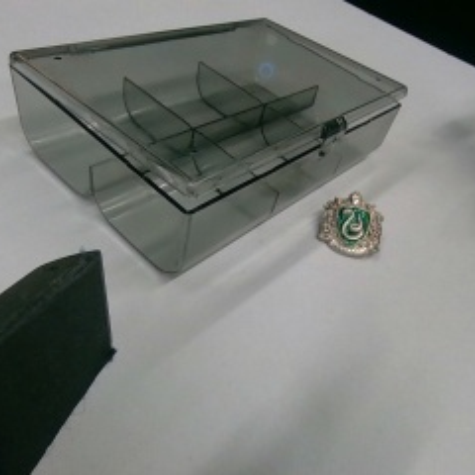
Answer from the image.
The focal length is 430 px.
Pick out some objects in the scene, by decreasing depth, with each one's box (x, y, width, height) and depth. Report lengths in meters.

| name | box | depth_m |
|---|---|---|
| green silver crest pin | [319, 192, 65, 65] | 0.233 |
| transparent gray plastic box | [10, 20, 398, 253] | 0.228 |

